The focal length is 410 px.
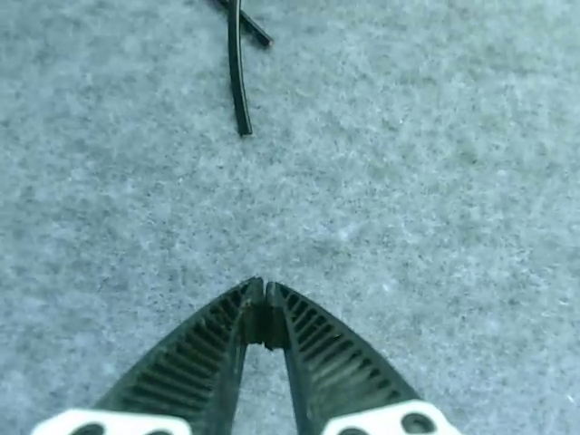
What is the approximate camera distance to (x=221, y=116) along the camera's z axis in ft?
0.462

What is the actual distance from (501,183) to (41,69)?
0.164m

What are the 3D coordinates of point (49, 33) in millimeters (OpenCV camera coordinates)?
(-87, -63, 141)

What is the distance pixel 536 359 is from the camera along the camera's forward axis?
0.137m

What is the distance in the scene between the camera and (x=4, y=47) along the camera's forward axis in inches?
5.47

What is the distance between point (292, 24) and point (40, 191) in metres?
0.103

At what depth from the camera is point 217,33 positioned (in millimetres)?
145

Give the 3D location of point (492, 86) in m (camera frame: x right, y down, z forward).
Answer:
(0.070, -0.048, 0.150)

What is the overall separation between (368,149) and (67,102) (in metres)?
0.103

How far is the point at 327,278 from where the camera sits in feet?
0.447

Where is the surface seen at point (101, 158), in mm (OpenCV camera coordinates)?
(-66, -20, 136)

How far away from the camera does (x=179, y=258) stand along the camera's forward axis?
0.133 meters

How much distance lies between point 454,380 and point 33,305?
0.137m

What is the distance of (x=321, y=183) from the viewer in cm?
14.1

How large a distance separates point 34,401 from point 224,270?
0.226ft

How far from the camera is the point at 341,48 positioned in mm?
148

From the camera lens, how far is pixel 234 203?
137 mm

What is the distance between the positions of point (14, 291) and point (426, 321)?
0.132 metres
